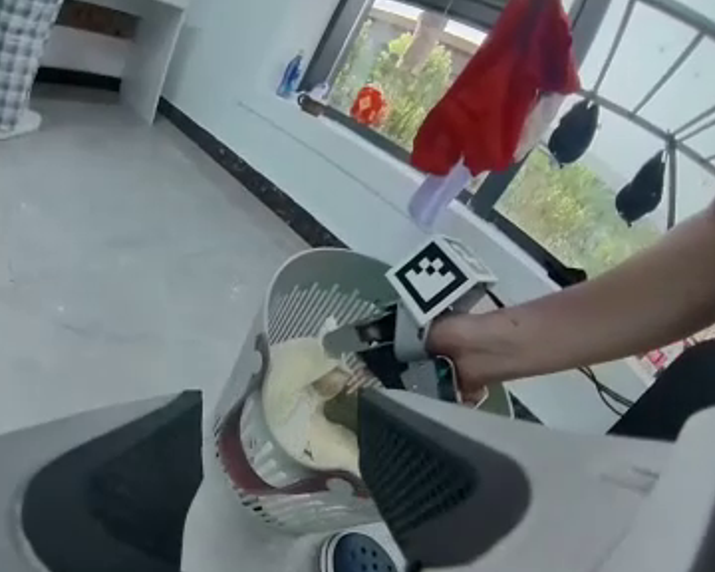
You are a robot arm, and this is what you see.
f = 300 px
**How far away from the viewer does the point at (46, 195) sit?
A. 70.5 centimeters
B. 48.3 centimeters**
B. 48.3 centimeters

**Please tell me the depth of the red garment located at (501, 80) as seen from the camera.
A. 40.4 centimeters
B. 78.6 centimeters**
A. 40.4 centimeters

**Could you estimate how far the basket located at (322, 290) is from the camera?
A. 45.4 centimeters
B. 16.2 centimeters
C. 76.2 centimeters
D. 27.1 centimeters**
A. 45.4 centimeters

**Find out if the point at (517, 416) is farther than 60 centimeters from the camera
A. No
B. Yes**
B. Yes

